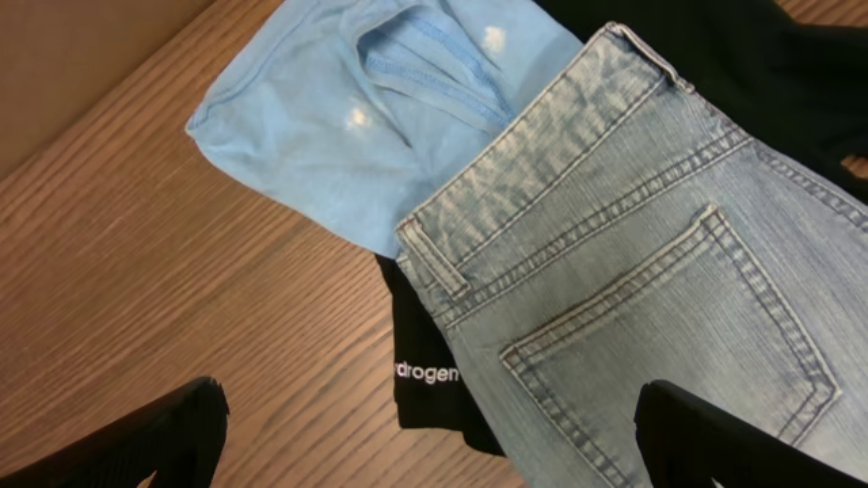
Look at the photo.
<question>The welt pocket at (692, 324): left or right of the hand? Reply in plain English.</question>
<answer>For alignment with the welt pocket at (692, 324), the direction of travel is right.</answer>
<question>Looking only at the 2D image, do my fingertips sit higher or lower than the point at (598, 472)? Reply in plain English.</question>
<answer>The fingertips are higher in the 2D image.</answer>
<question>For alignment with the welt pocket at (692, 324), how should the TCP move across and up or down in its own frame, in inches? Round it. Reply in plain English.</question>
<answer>The sideways and vertical offset from the gripper's axis to the welt pocket at (692, 324) is 5 in to the right and 2 in down.</answer>
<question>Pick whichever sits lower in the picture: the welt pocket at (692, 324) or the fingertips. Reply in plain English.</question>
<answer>The fingertips are lower in the picture.</answer>
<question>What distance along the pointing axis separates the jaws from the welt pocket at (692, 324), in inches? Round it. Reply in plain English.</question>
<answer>The approach-axis offset between the TCP and the welt pocket at (692, 324) is 4 in.</answer>
